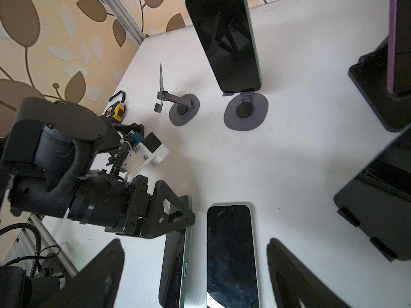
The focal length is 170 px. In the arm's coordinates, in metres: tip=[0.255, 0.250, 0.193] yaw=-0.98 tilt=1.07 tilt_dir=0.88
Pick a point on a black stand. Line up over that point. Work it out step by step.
Black stand: pixel (382, 101)
Spot straight below the gripper: (253, 253)
Error right in the picture ≈ 0.200 m
Error up in the picture ≈ 0.163 m
Picture right, in the arm's axes = (cos(yaw), sin(yaw)) = (cos(-0.98), sin(-0.98)) = (0.557, -0.830)
Picture up, in the arm's axes = (-sin(yaw), cos(yaw)) = (0.830, 0.557)
Move = error right × picture right + error up × picture up = 0.200 × (0.557, -0.830) + 0.163 × (0.830, 0.557) = (0.247, -0.075) m
Target = tip + move = (0.255, 0.250) + (0.247, -0.075) = (0.502, 0.175) m
Distance to move = √(0.247² + (-0.075)²) = 0.258 m
Lined up before the move (within 0.02 m)? 0.258 ≥ 0.02, so no
